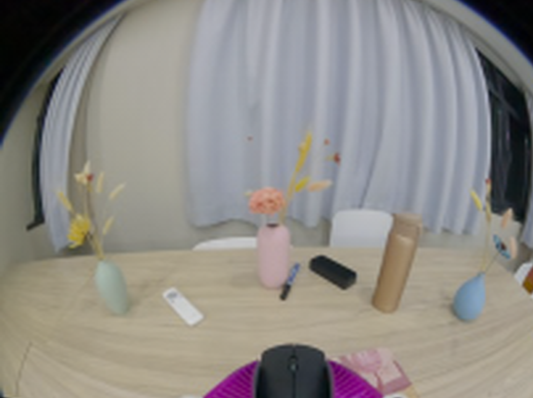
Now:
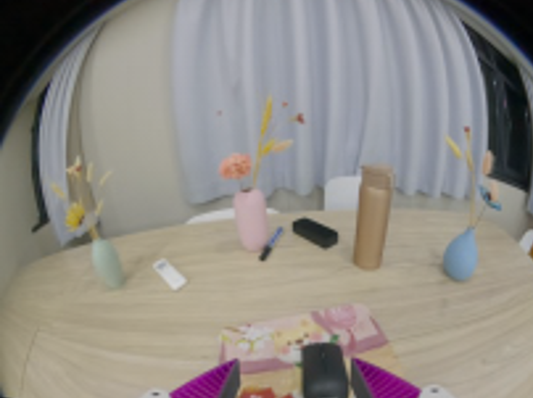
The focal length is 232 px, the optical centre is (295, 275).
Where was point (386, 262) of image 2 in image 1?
[403, 304]
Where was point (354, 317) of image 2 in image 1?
[380, 361]
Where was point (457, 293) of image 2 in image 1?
[466, 333]
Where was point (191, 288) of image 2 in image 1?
[208, 325]
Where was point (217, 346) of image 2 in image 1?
hidden
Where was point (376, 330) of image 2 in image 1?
[399, 373]
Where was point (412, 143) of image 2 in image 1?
[419, 179]
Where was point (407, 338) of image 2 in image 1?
[426, 379]
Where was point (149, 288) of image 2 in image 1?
[160, 320]
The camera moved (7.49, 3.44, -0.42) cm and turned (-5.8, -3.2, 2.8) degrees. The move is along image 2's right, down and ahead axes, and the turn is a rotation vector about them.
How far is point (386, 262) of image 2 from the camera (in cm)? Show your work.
Match in image 1: (403, 304)
Lens distortion: too large to triangulate
Depth by eye ≈ 49.6 cm
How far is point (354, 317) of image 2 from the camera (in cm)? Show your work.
Match in image 1: (380, 361)
Lens distortion: too large to triangulate
Depth by eye ≈ 37.4 cm
